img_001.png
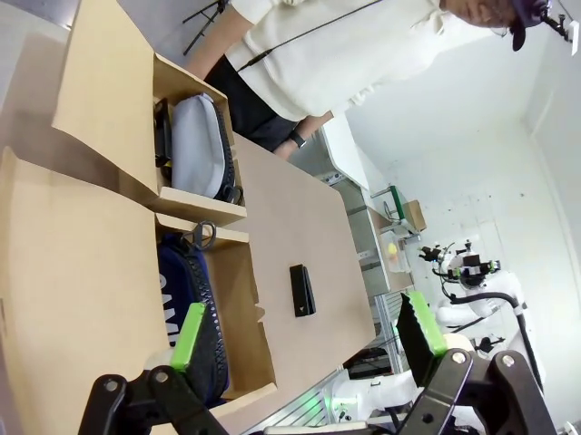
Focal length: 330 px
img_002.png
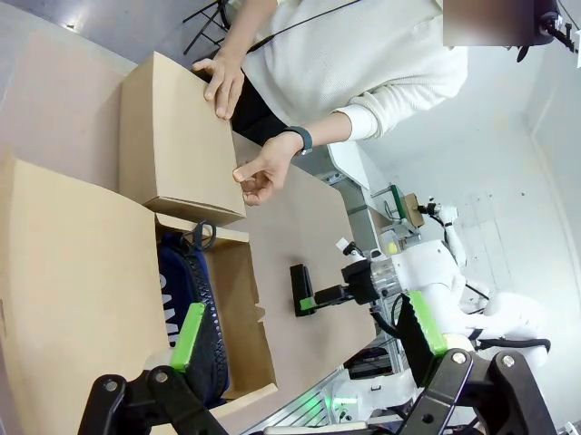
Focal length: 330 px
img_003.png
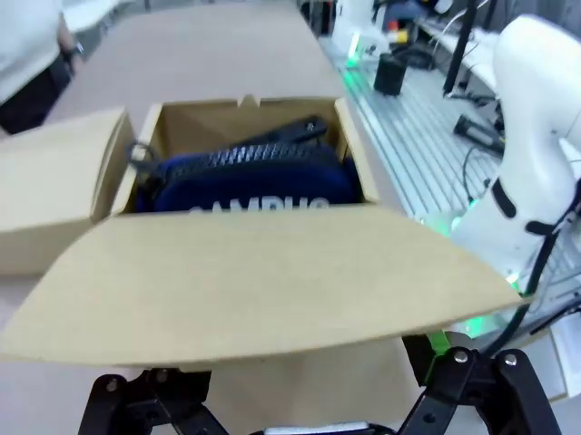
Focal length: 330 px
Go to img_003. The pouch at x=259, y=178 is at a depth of 31 centimetres.
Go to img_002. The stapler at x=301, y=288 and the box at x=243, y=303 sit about 27 centimetres from each other.
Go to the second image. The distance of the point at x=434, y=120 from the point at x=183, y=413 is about 322 centimetres.
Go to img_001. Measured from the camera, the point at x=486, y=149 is 301 centimetres away.
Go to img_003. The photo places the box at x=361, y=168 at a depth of 31 centimetres.
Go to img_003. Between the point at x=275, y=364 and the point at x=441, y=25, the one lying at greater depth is the point at x=441, y=25.
